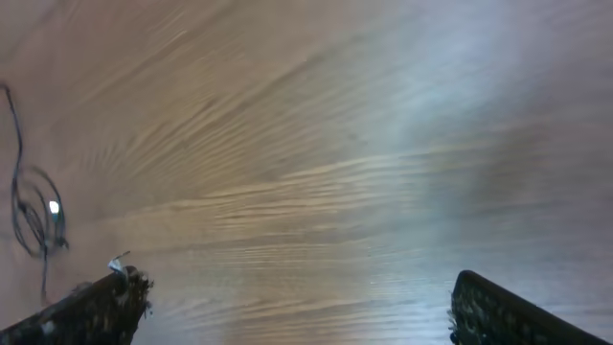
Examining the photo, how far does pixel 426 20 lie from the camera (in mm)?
276

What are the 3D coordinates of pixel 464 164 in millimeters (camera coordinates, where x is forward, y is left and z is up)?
(286, -148, 6)

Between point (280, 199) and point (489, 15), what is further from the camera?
point (280, 199)

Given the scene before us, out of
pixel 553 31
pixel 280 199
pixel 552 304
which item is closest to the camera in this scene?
pixel 553 31

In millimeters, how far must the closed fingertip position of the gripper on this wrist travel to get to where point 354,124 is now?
252

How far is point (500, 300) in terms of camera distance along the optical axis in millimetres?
74

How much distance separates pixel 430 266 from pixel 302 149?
0.187 m

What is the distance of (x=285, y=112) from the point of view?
361 millimetres

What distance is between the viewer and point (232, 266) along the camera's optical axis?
0.454 m

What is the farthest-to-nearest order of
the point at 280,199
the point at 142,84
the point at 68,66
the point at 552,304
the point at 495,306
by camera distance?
the point at 68,66 → the point at 142,84 → the point at 280,199 → the point at 552,304 → the point at 495,306

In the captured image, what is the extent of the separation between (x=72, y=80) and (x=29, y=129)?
8.56 inches

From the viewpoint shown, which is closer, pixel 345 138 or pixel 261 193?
pixel 345 138

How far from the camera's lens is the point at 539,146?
256 mm

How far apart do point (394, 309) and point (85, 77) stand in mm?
599

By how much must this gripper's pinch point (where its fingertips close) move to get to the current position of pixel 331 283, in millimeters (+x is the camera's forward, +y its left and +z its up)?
(284, -34, -102)

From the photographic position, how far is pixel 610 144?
0.773ft

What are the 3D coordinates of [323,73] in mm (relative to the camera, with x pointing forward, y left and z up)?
(331, -21, 104)

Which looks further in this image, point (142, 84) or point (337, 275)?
point (142, 84)

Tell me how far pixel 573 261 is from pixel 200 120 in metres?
0.430

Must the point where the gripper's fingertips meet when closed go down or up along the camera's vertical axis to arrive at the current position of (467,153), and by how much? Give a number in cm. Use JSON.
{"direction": "up", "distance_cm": 5.1}

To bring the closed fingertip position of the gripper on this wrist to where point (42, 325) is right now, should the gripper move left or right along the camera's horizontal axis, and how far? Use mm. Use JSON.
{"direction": "left", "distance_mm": 51}

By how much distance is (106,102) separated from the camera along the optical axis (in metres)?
0.514

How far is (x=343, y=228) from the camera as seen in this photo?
357 millimetres

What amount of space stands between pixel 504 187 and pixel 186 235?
1.407 ft

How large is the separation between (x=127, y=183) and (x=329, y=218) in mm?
375

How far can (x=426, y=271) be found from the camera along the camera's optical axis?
0.322m

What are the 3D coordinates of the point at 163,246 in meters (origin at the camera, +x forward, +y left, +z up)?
(0.520, 0.236, -0.127)
